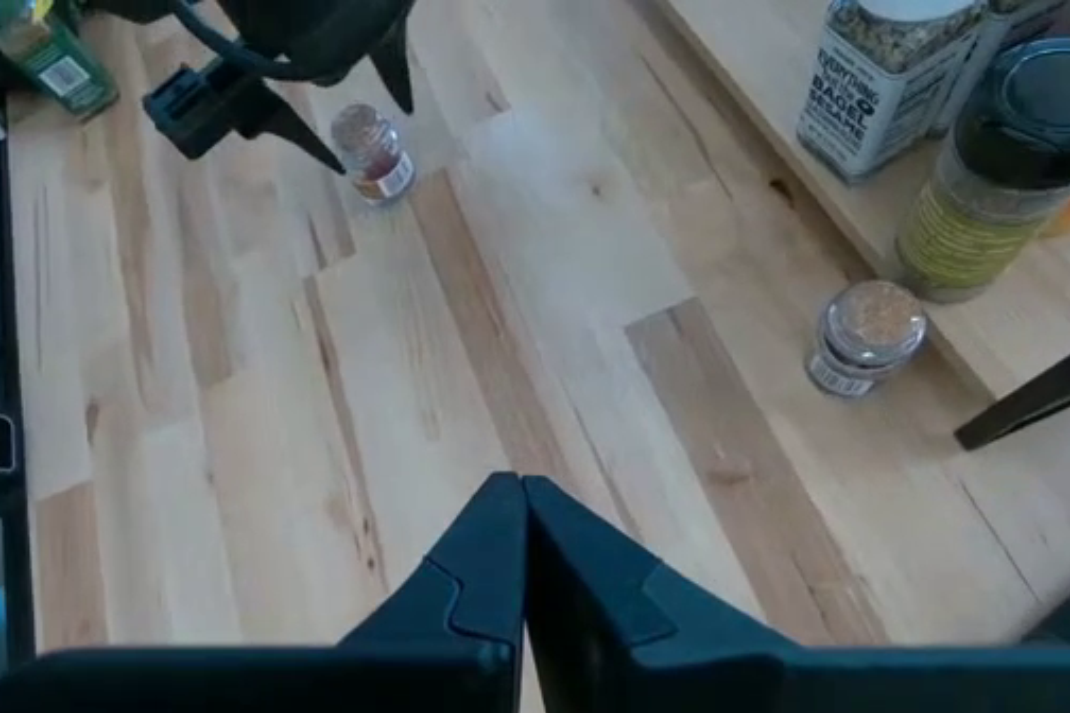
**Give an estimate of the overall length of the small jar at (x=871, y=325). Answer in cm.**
5.8cm, roughly.

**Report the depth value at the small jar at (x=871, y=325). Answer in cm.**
Approximately 29.4cm.

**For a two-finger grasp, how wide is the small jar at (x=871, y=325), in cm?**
Around 4.0cm, I'd say.

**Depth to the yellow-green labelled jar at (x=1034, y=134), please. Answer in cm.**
Depth: 21.1cm.

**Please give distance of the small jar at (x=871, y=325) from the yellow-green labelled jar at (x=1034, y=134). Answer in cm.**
They're about 9.8cm apart.

